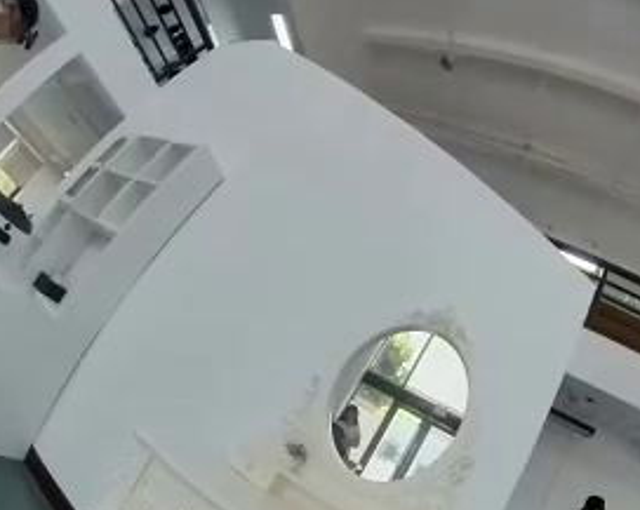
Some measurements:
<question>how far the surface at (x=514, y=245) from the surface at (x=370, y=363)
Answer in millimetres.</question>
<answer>793</answer>
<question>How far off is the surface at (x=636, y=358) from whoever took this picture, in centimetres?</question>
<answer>214.2</answer>
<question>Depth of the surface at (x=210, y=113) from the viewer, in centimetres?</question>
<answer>288.0</answer>
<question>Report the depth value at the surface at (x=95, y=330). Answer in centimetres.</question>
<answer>176.5</answer>
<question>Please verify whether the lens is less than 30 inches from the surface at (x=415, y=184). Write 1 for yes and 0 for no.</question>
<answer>0</answer>
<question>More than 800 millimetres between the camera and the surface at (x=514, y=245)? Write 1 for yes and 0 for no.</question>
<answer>1</answer>
